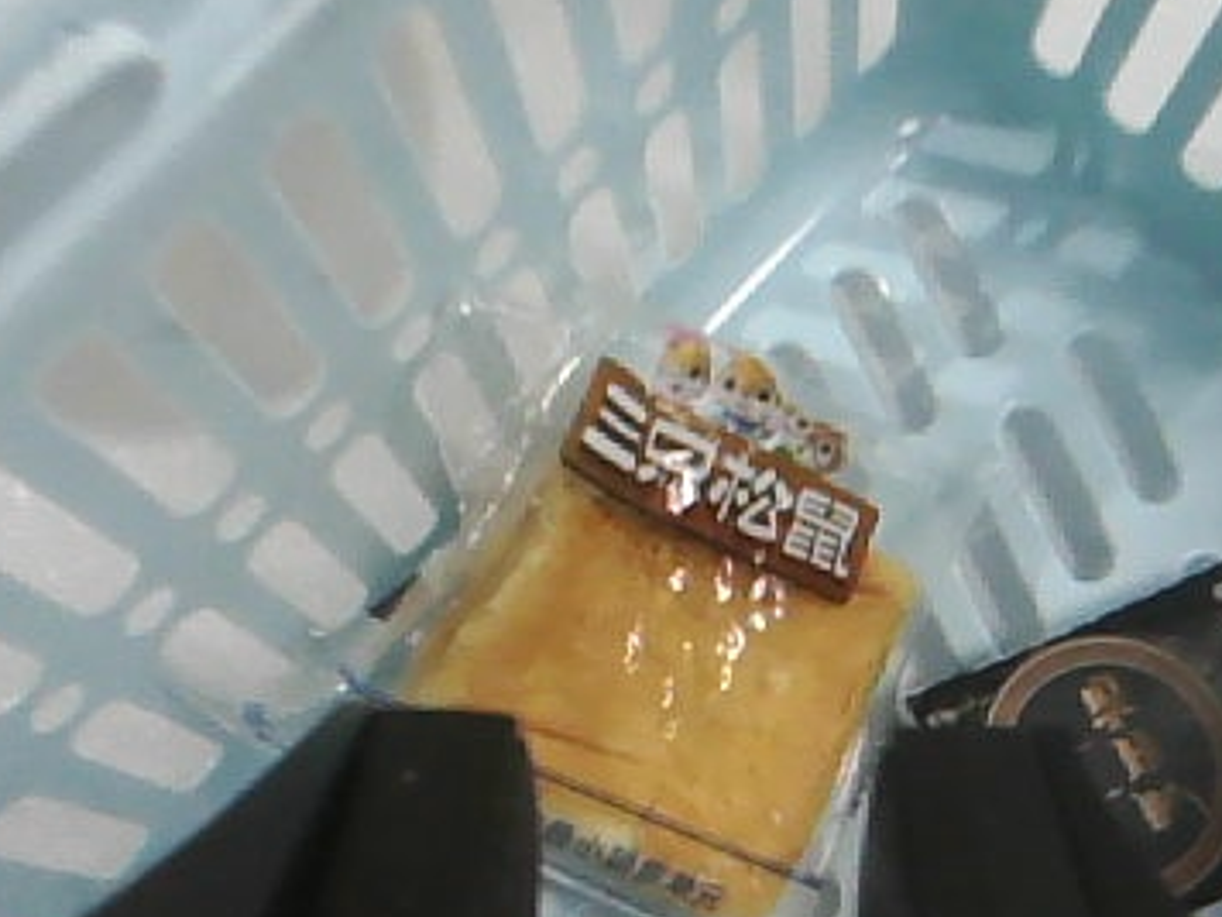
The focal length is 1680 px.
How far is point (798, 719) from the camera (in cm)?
29.1
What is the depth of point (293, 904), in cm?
9.0
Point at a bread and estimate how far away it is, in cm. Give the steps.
Pixel: (677, 685)
Edge pixels: (464, 593), (843, 763)
Span in the image = sqrt((843 - 464)^2 + (763 - 593)^2) = 415 px
Physical span: about 7.3 cm
Distance = focal length * physical span / span in the image = 1680 * 7.3 / 415 = 29.6 cm
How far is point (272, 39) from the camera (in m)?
0.190
